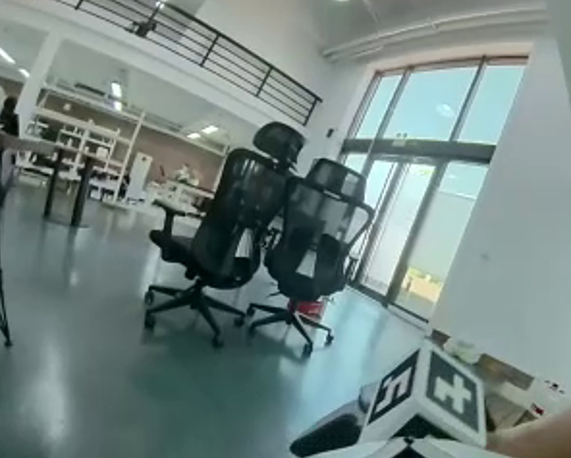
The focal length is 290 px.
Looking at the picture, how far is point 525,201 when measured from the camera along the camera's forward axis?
249.1 centimetres

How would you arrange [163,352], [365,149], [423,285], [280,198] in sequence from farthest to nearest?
[365,149] → [423,285] → [280,198] → [163,352]

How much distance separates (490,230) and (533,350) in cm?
146.9

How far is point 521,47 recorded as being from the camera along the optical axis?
123.60 inches

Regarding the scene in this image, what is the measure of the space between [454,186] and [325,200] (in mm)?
3022

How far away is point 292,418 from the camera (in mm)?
1066

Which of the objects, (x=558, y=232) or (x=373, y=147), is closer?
(x=558, y=232)

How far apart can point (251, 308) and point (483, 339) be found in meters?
2.406

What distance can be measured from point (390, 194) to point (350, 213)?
340.3 centimetres

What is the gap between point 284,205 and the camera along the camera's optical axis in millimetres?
1730

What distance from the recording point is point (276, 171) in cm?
157.0

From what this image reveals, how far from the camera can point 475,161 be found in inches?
137.56

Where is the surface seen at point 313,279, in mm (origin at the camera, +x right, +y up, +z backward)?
(153, -287, -1704)

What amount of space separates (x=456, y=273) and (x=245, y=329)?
2.515 m

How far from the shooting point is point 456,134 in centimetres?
390.4

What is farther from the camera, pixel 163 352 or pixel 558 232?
pixel 558 232

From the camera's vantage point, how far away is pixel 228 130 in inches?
286.04

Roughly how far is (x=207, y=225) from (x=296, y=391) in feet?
2.998

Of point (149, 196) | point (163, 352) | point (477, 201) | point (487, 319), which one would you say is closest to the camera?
point (163, 352)

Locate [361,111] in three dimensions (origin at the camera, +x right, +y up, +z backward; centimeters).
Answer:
(144.2, 252.2, -604.8)

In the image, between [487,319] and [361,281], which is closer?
[487,319]

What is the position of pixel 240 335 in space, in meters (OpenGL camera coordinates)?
(-0.301, -0.626, -1.782)

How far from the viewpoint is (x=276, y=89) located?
6.481 meters
